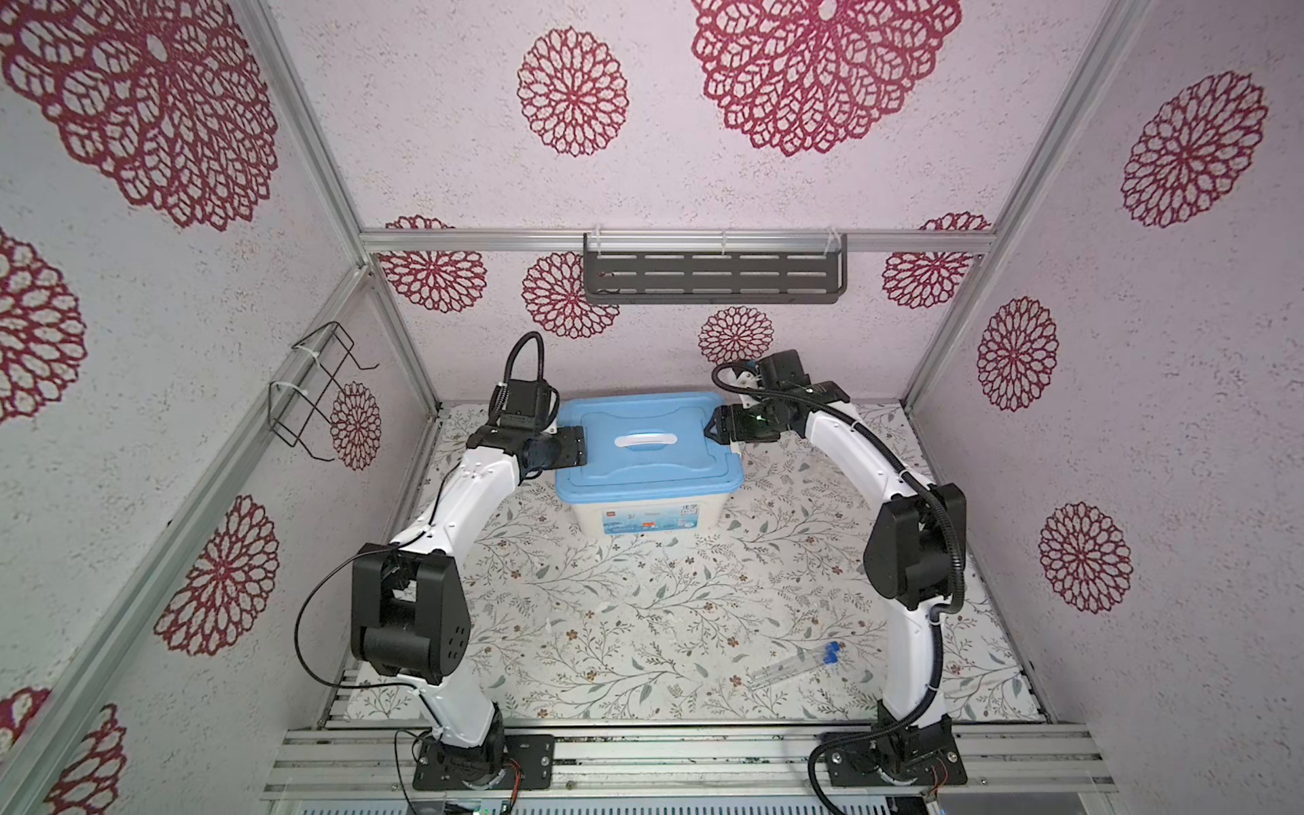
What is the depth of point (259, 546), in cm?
73.6
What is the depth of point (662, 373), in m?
1.228
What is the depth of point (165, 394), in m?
0.586
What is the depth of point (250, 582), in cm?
71.8
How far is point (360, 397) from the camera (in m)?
0.994
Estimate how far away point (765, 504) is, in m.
1.059
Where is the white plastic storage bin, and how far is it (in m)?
(686, 514), 0.946 m
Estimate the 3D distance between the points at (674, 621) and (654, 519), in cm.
18.7
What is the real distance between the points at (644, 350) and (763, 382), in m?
0.436
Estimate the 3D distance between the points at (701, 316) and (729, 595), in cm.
58.8
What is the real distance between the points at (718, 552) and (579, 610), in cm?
28.4
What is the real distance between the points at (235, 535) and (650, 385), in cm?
84.5
